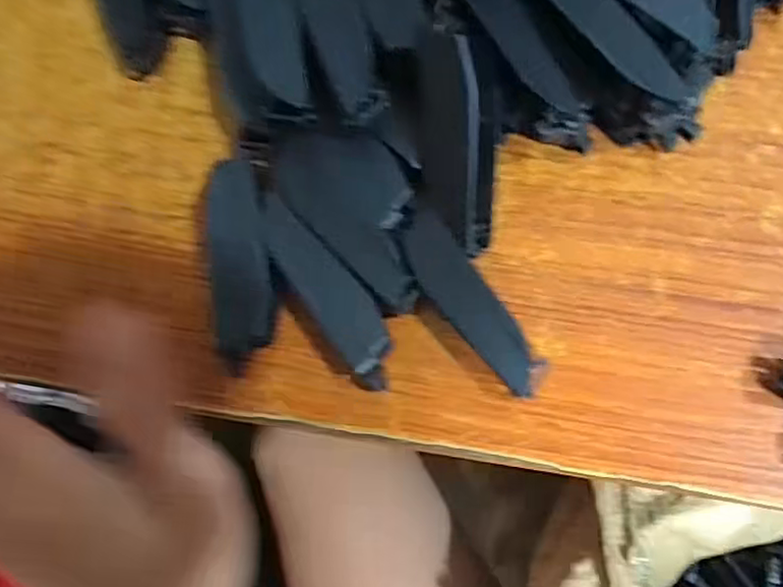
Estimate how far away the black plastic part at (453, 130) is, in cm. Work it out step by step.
Endpoints: (455, 15), (464, 249)
Real size: about 7.3 cm
Size in pixels = sqrt((464 - 455)^2 + (249 - 15)^2) = 234 px
Focal length: about 670 px
Depth = focal length * real size / size in pixels = 670 * 7.3 / 234 = 20.9 cm
